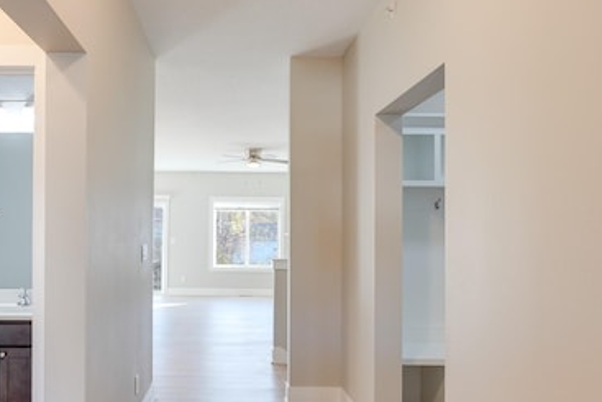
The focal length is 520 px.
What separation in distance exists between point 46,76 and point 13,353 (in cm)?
210

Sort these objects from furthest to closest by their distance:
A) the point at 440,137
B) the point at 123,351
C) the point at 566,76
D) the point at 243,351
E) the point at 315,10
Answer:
the point at 243,351 > the point at 440,137 > the point at 315,10 > the point at 123,351 > the point at 566,76

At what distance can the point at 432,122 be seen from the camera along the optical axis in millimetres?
4019

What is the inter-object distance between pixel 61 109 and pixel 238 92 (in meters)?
3.11

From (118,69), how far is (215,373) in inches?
126

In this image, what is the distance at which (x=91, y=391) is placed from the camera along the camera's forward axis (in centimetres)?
200

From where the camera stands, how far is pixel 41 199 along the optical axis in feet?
6.29

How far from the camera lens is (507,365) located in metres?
1.72

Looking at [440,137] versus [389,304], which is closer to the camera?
[389,304]

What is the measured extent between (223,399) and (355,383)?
1098 millimetres

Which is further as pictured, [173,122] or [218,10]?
[173,122]

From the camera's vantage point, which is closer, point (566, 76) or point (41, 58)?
point (566, 76)

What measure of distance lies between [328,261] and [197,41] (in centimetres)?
189

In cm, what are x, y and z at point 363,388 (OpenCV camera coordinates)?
(39, 122, 340)

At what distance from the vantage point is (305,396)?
396cm

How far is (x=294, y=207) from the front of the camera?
4037 mm

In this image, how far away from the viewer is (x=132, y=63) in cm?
297

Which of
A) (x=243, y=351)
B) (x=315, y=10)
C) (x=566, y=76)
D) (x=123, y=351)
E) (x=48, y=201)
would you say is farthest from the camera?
(x=243, y=351)

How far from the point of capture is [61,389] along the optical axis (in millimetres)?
1869

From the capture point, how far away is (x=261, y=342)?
6.32m

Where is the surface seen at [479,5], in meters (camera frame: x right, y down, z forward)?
(0.61, -0.68, 1.98)

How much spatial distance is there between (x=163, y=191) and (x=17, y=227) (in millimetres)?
7187

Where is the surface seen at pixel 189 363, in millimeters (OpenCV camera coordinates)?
(-1147, 1661, 5097)
